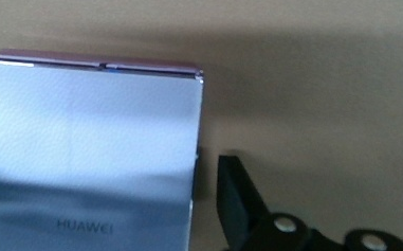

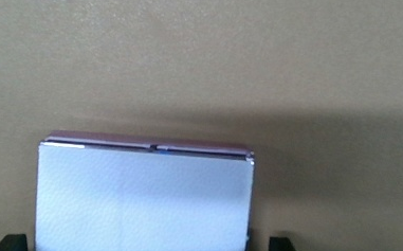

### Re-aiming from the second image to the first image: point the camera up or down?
Down

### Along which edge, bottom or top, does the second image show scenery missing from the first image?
Top

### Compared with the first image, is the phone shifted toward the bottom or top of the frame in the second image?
Bottom

